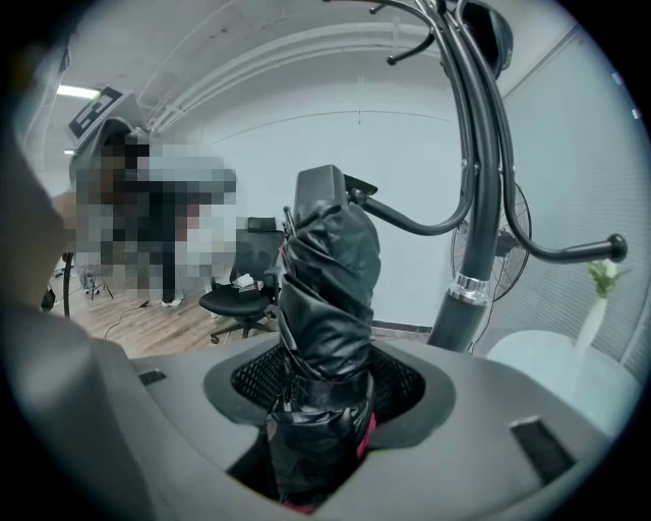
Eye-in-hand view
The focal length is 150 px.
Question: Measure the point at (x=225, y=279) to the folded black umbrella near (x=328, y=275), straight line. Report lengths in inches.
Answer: ~74.2 inches

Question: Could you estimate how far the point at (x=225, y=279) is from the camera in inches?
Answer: ~61.0 inches

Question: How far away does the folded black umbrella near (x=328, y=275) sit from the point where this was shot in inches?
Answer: ~3.0 inches

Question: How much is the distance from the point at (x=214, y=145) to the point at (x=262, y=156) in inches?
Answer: ~40.2 inches

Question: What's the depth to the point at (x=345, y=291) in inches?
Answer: ~3.1 inches

